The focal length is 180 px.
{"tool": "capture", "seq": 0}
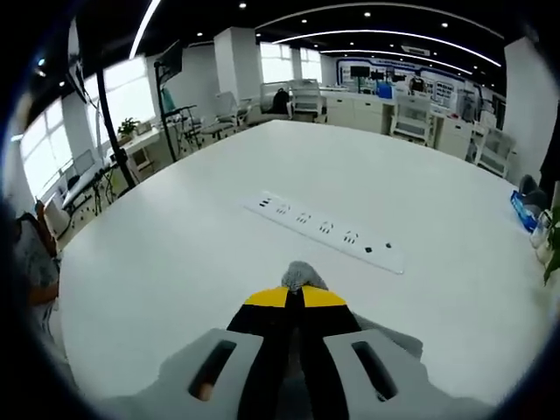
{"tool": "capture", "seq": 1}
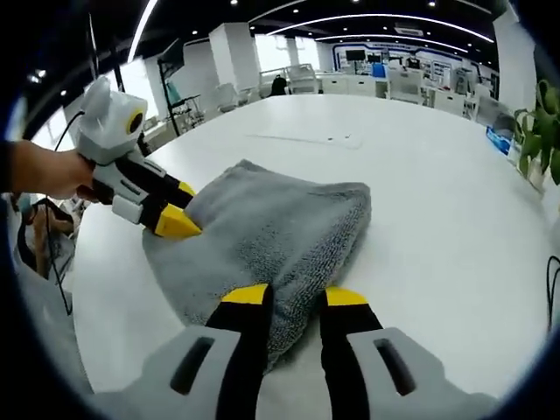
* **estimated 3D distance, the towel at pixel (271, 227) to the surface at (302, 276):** 0.050 metres.
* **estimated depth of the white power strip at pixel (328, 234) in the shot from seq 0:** 0.269 metres.
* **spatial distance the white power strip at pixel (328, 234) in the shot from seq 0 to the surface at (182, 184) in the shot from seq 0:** 0.406 metres.
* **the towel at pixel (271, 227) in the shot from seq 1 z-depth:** 0.144 metres.
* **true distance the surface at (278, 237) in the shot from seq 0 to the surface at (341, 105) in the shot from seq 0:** 2.459 metres.
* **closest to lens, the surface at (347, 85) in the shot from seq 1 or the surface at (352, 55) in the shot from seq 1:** The surface at (347, 85) in the shot from seq 1.
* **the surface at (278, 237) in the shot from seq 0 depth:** 0.273 metres.
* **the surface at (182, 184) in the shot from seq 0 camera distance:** 0.446 metres.
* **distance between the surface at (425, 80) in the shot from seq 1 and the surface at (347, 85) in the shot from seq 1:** 1.125 metres.
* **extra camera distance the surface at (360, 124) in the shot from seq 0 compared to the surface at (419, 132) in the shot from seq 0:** 0.490 metres.
